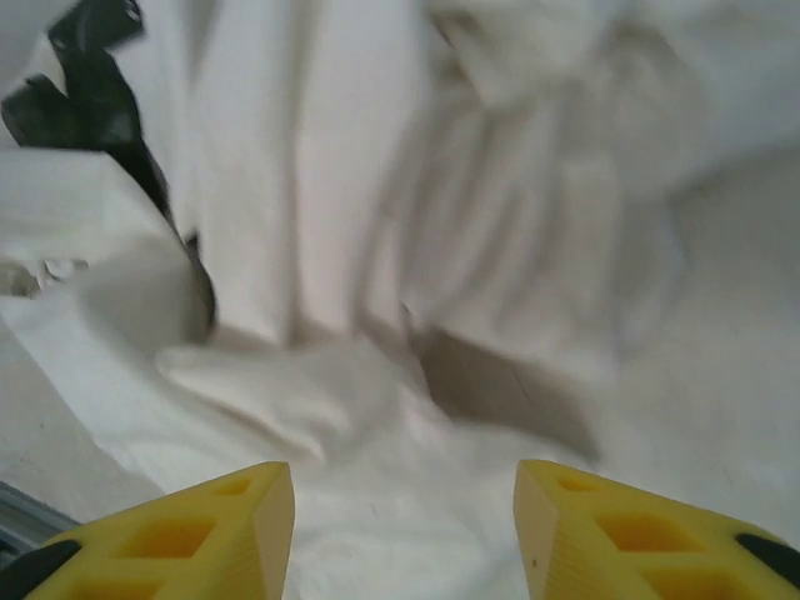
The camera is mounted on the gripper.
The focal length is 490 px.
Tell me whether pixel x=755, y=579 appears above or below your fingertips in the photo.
Below.
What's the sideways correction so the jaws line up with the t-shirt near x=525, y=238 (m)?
0.044 metres to the right.
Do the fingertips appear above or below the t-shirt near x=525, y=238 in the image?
Below.
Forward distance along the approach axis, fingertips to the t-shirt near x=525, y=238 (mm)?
96 millimetres.
